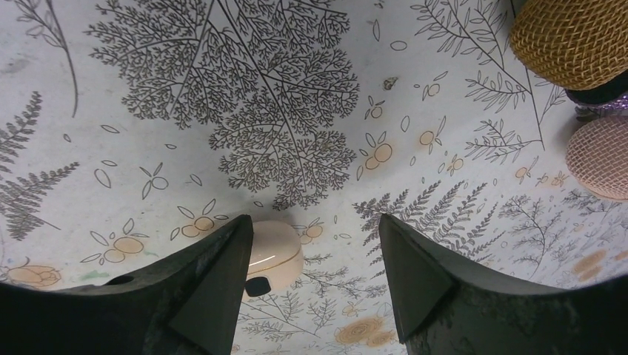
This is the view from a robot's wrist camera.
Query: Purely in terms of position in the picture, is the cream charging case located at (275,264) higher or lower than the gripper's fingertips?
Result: Lower.
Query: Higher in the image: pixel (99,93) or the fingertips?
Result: Pixel (99,93).
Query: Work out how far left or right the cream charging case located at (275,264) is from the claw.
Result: Left by 2 centimetres.
